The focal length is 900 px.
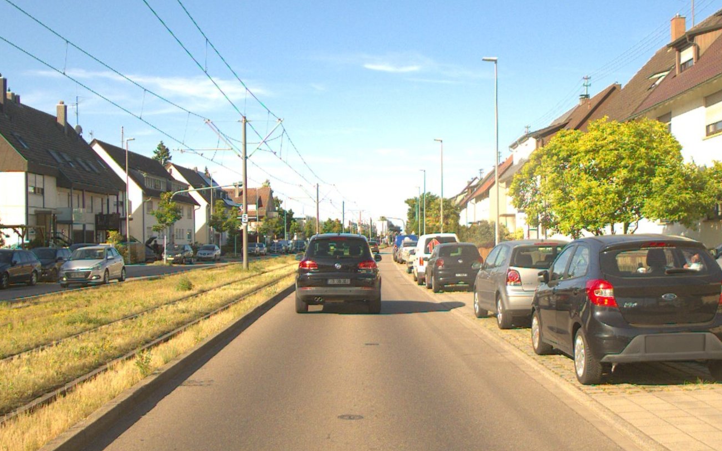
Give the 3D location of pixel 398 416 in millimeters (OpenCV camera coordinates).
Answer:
(324, 1602, 7867)

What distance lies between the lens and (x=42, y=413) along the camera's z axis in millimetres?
7369

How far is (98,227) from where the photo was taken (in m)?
76.7

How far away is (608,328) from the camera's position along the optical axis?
9055mm

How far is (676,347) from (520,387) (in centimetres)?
161

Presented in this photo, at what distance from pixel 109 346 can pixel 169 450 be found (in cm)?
605

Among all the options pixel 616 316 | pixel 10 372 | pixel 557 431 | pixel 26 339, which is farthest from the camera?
pixel 26 339

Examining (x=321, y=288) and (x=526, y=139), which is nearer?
(x=321, y=288)

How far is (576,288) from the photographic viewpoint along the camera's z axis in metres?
9.23

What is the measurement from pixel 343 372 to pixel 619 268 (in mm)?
3373

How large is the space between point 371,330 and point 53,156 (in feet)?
194

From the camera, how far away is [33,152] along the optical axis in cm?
6512

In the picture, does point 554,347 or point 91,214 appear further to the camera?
point 91,214

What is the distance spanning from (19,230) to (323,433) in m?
59.0

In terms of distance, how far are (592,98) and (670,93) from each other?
29861mm

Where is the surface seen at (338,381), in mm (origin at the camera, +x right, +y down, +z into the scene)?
(-239, 1623, 9831)

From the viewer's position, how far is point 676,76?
35860 millimetres

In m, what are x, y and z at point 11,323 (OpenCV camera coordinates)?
(-5.96, 1.60, 15.43)

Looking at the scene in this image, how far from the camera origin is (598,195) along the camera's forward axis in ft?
88.9

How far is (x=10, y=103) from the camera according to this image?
7217cm

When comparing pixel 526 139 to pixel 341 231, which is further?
pixel 526 139

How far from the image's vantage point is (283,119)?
1722 inches

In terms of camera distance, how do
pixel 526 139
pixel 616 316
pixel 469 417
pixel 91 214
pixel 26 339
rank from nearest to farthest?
pixel 469 417 < pixel 616 316 < pixel 26 339 < pixel 526 139 < pixel 91 214
